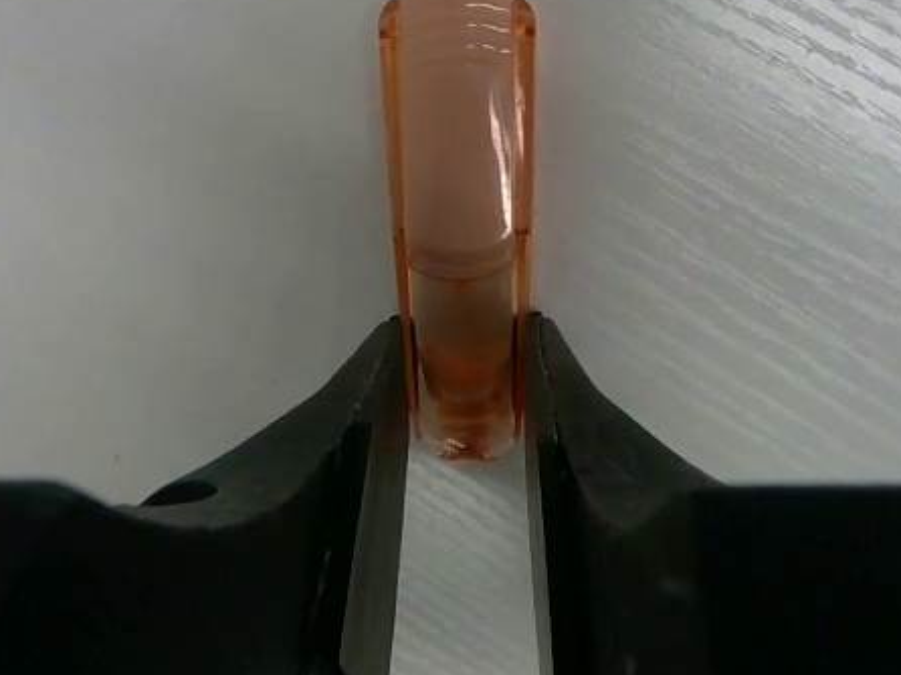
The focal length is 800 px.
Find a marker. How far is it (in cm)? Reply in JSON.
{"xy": [459, 35], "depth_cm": 12.9}
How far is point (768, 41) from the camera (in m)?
0.135
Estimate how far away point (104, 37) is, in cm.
15.2
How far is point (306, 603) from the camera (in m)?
0.066
